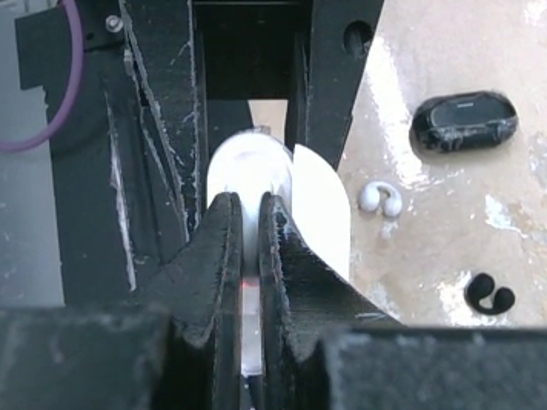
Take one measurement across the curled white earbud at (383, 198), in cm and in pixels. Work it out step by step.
Actual size ≈ 2.8 cm
Edges: (360, 192), (401, 203)
Size in the image = √((401 - 360)² + (203 - 192)²) = 42 px
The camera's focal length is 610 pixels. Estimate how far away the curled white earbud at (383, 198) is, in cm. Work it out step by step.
Distance from the camera = focal length · actual size / size in the image = 610 · 2.8 / 42 = 40.7 cm
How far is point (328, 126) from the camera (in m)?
0.163
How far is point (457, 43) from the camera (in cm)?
43.4
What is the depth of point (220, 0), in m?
0.177
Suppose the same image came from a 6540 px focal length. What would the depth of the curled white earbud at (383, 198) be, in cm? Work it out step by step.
Distance from the camera = focal length · actual size / size in the image = 6540 · 2.8 / 42 = 436.0 cm
